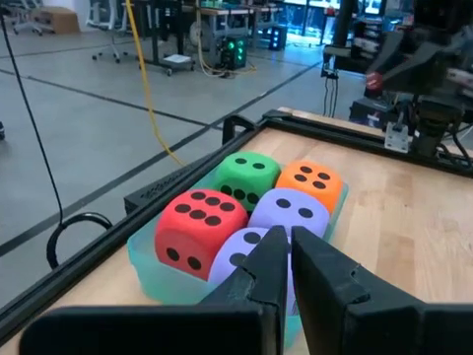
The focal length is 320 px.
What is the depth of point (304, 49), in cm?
594.8
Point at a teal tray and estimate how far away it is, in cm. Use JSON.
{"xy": [173, 287], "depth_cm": 30.3}
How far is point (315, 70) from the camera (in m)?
5.09
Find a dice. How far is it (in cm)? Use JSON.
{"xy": [204, 215], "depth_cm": 32.6}
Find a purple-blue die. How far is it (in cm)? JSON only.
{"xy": [288, 208], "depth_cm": 35.4}
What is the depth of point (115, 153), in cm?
229.1
